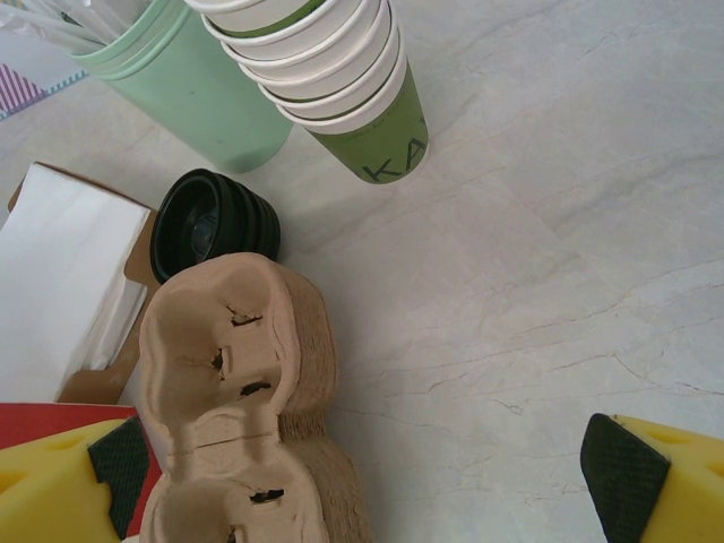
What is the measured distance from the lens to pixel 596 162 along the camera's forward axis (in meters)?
0.294

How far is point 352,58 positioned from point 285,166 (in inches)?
7.56

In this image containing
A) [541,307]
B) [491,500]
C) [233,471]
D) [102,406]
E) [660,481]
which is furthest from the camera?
[102,406]

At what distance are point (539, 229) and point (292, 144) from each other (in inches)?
9.01

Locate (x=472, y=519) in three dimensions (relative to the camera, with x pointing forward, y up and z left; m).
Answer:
(0.261, -0.146, -0.068)

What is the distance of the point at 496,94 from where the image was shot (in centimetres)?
33.9

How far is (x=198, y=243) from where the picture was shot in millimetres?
346

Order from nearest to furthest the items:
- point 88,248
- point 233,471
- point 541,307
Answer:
point 233,471 → point 541,307 → point 88,248

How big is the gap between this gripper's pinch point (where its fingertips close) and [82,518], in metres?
0.052

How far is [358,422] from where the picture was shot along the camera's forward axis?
306 millimetres

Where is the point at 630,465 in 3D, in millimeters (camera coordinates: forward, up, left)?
(77, -34, -48)

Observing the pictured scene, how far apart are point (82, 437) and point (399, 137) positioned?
0.254 meters

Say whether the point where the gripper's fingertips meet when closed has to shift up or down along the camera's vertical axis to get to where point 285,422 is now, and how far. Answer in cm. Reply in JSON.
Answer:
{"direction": "down", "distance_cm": 4.4}

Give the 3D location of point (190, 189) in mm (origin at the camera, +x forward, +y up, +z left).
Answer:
(338, 64, 127)

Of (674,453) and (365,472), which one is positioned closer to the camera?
(674,453)

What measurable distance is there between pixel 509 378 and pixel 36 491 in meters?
0.258

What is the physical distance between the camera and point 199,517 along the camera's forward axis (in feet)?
0.806

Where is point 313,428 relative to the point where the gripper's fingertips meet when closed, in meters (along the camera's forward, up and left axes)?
(0.166, -0.056, 0.026)

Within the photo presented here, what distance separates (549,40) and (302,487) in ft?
1.150

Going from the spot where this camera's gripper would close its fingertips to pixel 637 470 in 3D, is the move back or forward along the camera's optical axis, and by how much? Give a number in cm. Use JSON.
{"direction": "back", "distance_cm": 1.7}

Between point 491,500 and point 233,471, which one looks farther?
point 491,500

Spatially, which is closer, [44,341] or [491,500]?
[491,500]

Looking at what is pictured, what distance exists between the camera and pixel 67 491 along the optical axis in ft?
0.230

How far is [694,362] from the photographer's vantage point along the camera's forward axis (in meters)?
0.242

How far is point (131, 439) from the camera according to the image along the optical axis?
8.9cm

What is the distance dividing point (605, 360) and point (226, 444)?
0.219 metres

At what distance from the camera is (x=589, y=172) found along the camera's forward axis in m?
0.294
